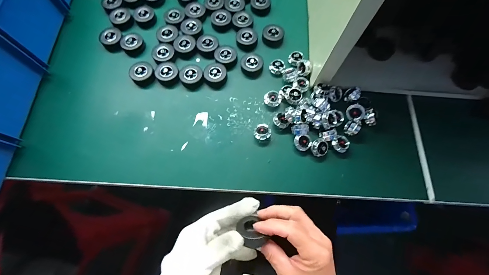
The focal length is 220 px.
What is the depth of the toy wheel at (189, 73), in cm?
36.6
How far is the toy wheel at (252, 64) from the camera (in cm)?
37.5
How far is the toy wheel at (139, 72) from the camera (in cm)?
35.7
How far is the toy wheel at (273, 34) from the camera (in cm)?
38.8
